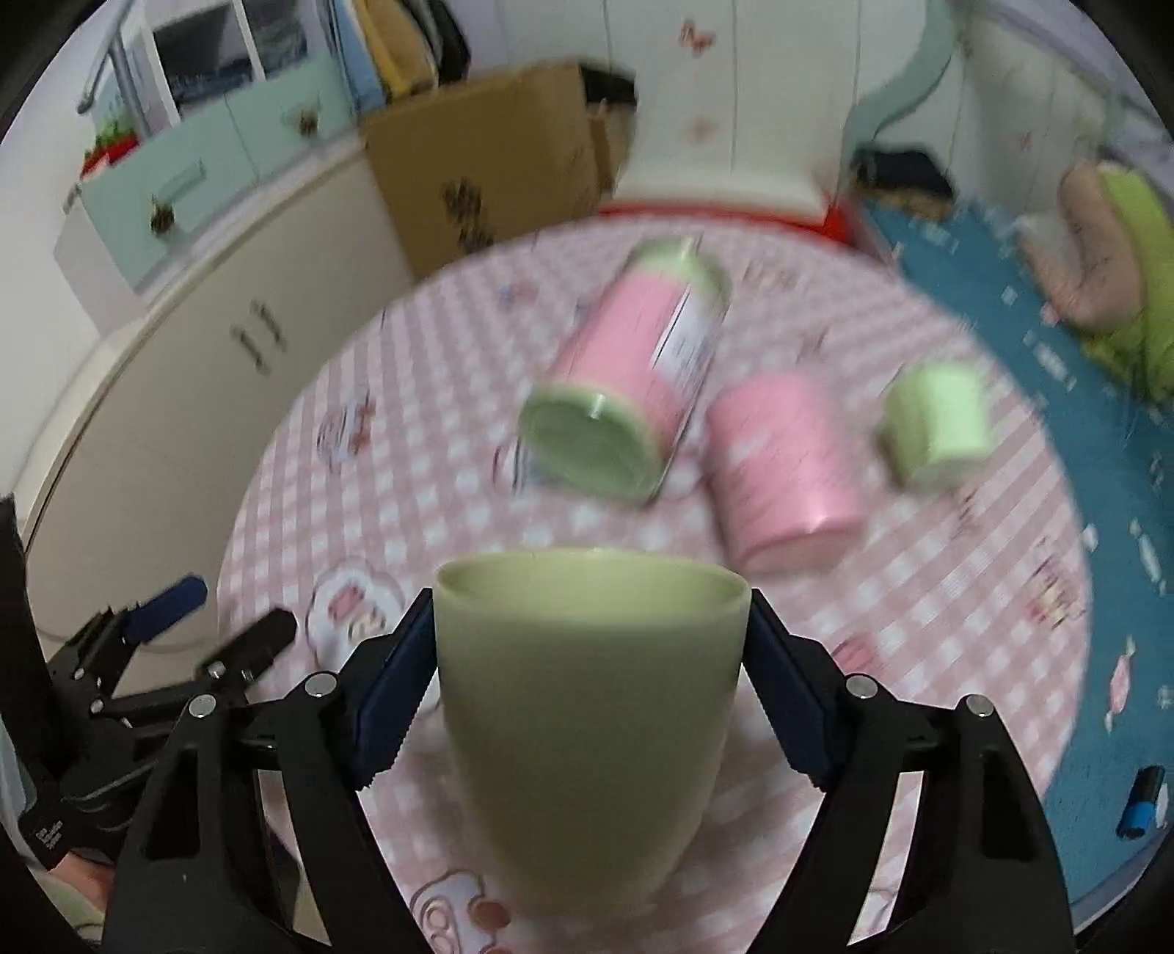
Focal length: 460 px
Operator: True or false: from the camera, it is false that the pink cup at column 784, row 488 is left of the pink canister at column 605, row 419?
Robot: true
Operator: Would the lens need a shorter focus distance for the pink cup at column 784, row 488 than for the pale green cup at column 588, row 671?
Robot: no
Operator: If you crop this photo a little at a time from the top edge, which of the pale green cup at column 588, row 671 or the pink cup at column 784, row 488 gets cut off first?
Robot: the pink cup
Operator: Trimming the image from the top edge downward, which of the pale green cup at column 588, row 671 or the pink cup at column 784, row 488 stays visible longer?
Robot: the pale green cup
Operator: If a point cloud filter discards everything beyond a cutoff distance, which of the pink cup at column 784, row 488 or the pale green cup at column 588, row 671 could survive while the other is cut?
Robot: the pale green cup
